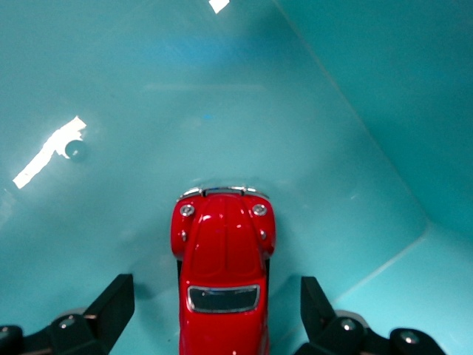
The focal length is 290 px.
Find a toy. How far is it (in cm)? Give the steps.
Location: (222, 225)
Endpoints: (178, 271), (268, 271)
Span in pixels = 268 − 178 = 90 px
True span ≈ 3.8 cm
Distance from the camera = focal length × true span / span in pixels = 290 × 3.8 / 90 = 12.2 cm
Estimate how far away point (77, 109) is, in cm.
12.5
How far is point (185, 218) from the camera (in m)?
0.120
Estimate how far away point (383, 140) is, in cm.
13.2
